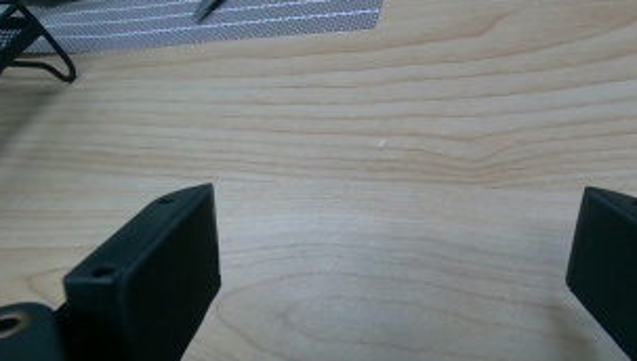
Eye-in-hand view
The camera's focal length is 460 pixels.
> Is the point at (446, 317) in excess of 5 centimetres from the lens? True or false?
True.
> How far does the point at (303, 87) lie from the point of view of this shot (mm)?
183 millimetres.
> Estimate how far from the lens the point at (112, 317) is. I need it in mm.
64 millimetres.
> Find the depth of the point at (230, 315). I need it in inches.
5.1 inches.
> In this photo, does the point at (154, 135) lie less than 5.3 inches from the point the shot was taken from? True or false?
False.
